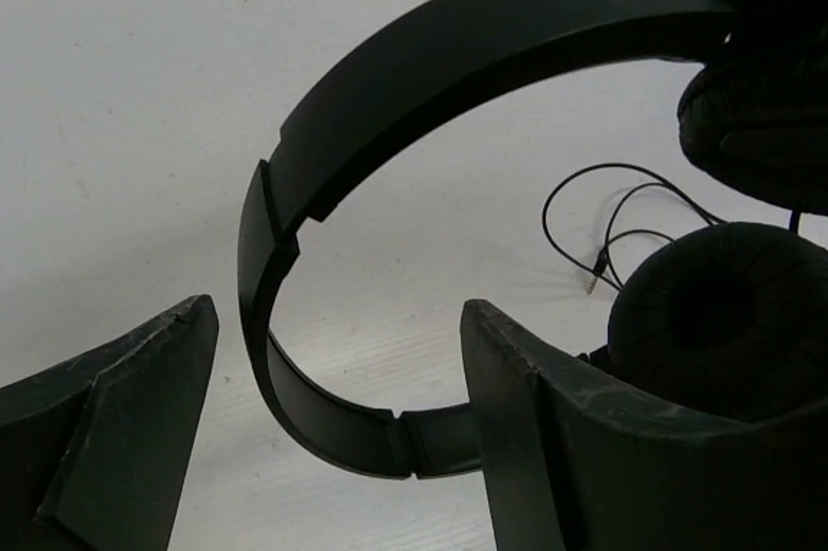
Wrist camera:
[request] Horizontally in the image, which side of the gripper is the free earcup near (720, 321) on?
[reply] right
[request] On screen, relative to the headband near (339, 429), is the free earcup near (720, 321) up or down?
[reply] up
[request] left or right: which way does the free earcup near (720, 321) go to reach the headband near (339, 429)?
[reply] left
